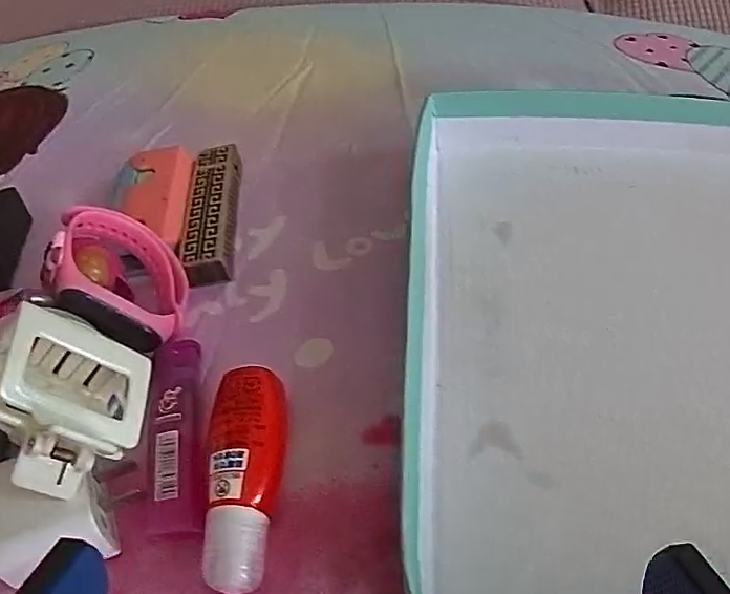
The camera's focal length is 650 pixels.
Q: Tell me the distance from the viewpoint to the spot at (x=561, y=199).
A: 0.274 m
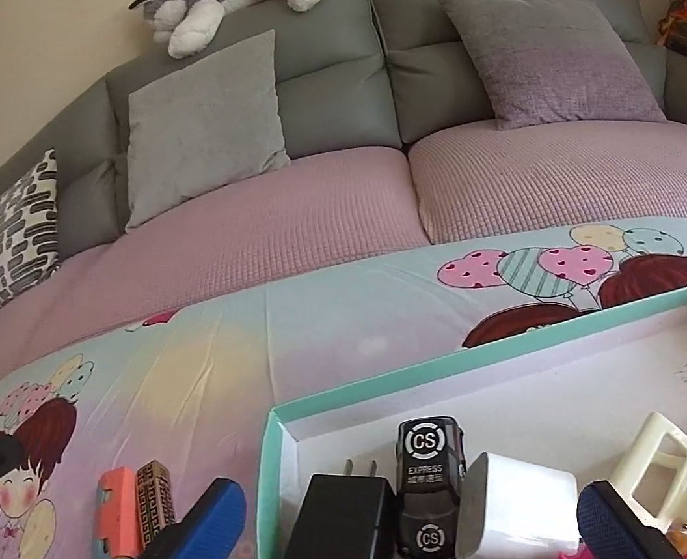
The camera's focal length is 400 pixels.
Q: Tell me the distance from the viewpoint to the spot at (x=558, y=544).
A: 0.104 m
